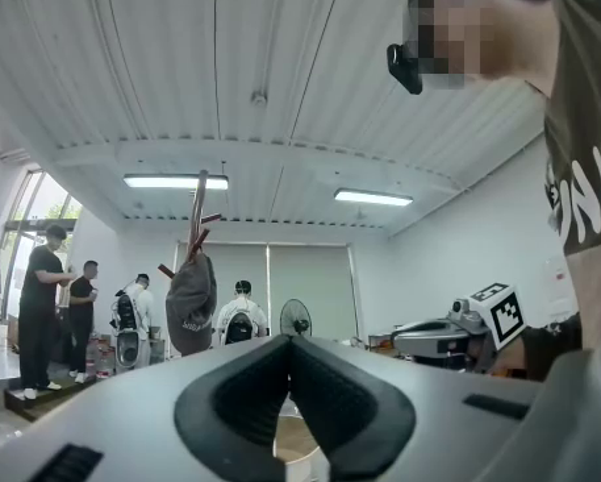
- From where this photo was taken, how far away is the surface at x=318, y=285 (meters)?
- About 3.905 meters
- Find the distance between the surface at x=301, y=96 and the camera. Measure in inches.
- About 59.1 inches
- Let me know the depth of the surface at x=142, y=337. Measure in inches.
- About 75.9 inches
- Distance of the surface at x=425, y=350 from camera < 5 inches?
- Nope
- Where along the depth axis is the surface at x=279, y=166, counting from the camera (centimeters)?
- About 233.4 centimeters
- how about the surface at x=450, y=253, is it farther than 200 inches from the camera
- Nope
